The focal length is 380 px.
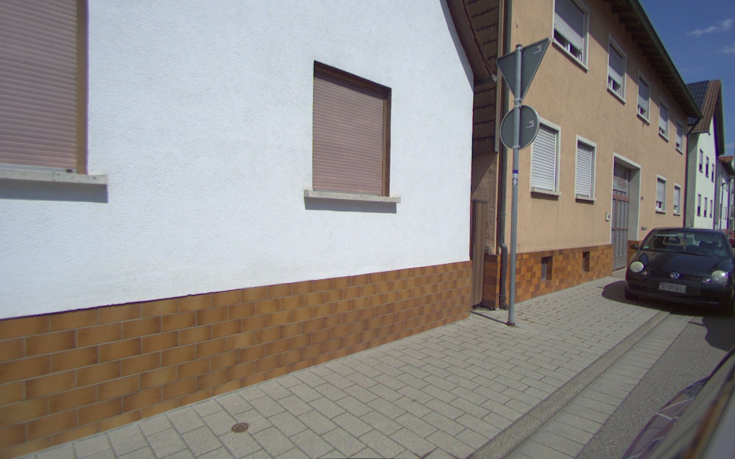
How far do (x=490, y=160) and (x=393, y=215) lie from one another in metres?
2.73

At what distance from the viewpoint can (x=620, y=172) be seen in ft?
39.1

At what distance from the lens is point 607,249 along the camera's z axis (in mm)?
10166

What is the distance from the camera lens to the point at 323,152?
380 cm

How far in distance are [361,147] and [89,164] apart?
2.47 metres

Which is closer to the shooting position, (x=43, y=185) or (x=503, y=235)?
(x=43, y=185)

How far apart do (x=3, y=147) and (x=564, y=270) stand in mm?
8789

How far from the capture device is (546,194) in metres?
7.50

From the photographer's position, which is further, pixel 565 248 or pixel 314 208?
pixel 565 248

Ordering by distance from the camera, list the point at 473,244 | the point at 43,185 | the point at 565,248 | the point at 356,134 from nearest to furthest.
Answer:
the point at 43,185, the point at 356,134, the point at 473,244, the point at 565,248

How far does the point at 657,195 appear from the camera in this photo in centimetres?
1466

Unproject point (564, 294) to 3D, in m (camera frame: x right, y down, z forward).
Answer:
(3.95, 1.31, 7.46)

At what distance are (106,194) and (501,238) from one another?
17.8ft

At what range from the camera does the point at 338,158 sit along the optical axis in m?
3.93

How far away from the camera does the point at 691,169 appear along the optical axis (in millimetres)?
22787

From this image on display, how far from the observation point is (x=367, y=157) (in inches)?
166

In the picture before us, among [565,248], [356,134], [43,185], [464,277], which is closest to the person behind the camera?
[43,185]

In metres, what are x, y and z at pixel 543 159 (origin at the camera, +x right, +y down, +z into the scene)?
(3.61, -1.26, 7.56)

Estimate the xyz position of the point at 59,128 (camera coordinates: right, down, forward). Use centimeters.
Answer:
(-190, -58, 238)

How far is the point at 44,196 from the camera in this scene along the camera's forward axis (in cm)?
229

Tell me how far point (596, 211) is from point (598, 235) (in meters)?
0.65

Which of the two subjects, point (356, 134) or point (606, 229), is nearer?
point (356, 134)

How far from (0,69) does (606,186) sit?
1174 cm
